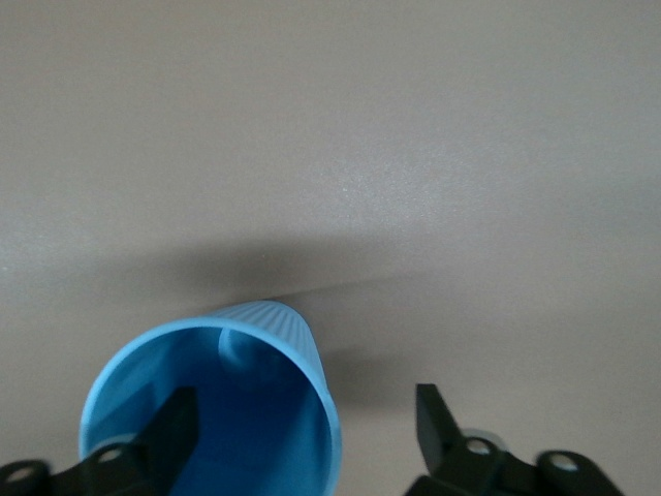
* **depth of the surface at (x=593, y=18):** 0.209 metres.
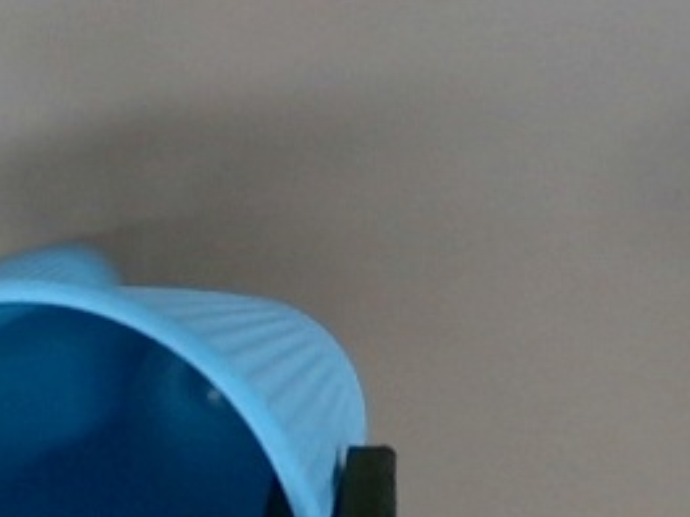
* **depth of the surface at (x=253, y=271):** 0.487 metres.
